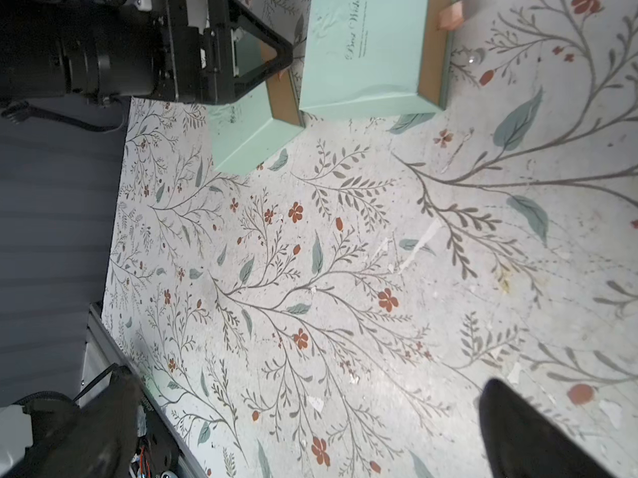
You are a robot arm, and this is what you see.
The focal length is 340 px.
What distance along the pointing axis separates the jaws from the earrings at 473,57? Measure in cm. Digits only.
15
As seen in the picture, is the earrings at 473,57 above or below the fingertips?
above
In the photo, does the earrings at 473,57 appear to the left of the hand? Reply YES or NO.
NO
